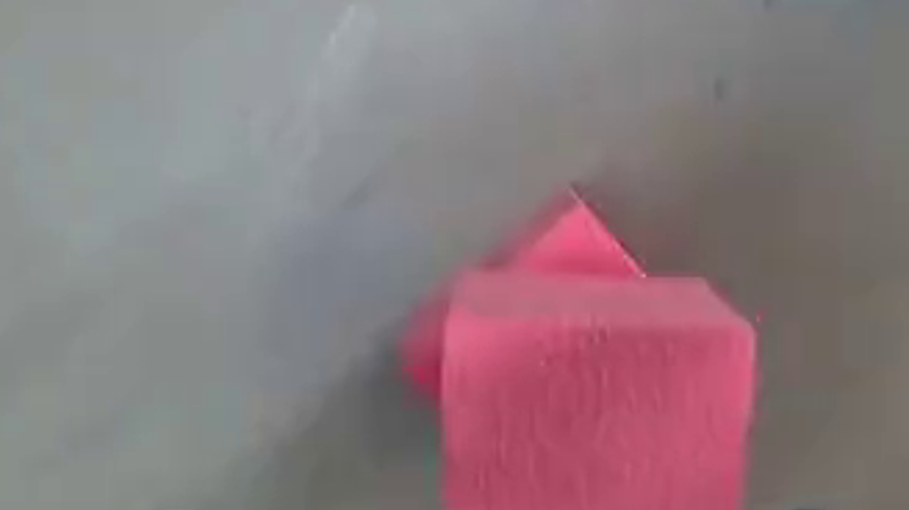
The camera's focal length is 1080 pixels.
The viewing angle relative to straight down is 8 deg.
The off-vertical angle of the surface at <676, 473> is 89 deg.
